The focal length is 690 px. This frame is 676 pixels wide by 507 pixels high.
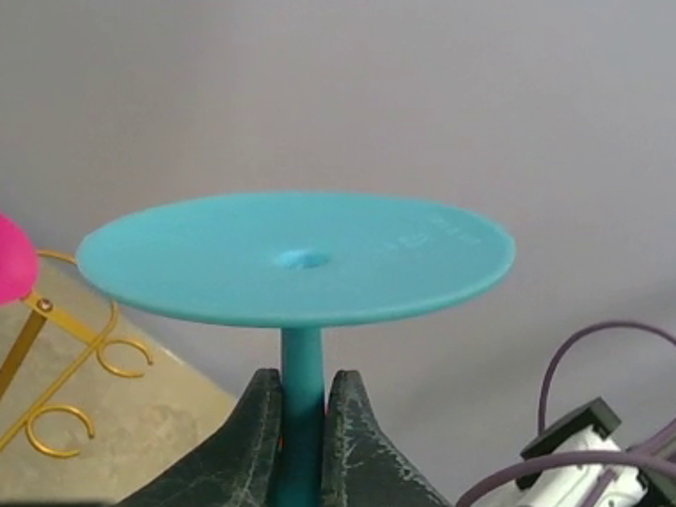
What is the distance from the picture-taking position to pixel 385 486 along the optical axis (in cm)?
8.4

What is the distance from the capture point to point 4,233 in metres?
0.43

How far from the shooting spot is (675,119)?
0.73m

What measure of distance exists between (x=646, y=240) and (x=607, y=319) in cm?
11.2

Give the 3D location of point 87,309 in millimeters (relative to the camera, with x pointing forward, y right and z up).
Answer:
(918, -331, -74)

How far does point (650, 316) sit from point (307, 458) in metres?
0.81

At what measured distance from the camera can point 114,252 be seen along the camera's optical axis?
0.386 ft

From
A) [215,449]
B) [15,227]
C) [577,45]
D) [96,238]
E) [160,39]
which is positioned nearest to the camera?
[215,449]

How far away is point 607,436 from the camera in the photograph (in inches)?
21.14

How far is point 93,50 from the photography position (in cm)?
84.5

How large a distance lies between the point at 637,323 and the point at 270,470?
32.69 inches

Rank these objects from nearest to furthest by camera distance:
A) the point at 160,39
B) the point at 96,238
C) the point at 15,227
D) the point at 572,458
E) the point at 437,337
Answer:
the point at 96,238
the point at 15,227
the point at 572,458
the point at 160,39
the point at 437,337

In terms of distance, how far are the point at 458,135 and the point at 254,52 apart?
25.5 cm

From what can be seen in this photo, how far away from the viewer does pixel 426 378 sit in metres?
0.93

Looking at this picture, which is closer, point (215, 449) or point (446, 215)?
point (215, 449)

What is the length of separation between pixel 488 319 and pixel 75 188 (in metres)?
0.57

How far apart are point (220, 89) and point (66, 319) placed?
470 millimetres

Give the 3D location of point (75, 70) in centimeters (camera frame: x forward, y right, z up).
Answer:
(86.0, -32.4, 22.6)

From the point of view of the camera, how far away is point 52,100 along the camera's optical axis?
881mm

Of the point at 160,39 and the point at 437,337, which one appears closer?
the point at 160,39

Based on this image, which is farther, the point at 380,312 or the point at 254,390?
the point at 254,390

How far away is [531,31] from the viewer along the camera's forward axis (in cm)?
72.8

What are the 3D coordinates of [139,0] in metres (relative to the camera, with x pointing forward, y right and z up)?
(0.810, -0.231, 0.293)
